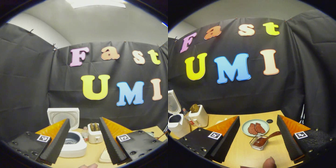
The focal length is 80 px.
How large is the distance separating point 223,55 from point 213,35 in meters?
0.36

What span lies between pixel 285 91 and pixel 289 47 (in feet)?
1.95

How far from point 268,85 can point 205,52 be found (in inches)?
32.01

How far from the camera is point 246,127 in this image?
1.577 feet

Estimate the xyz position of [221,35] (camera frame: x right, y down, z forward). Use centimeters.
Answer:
(-36.6, -62.5, 62.7)

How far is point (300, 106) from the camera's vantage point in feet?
2.25

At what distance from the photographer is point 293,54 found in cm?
69.8

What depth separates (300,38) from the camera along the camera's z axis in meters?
0.57

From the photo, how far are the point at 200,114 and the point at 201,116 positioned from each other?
1.5 cm

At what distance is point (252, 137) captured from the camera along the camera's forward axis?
0.38 m

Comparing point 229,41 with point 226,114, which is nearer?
point 229,41

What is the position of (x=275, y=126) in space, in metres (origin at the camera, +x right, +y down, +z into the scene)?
(0.173, 0.363, 0.459)

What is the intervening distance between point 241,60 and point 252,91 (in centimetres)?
37.6

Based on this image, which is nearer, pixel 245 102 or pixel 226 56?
pixel 226 56

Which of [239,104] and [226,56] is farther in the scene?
[239,104]

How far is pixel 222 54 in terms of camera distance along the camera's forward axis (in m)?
0.67

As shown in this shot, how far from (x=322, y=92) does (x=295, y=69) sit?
0.42 metres

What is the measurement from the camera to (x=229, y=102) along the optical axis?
763 mm

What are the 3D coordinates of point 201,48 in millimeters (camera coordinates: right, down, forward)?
(-592, -466, 622)

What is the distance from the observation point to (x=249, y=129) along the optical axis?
0.45 meters

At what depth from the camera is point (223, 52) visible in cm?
67.0
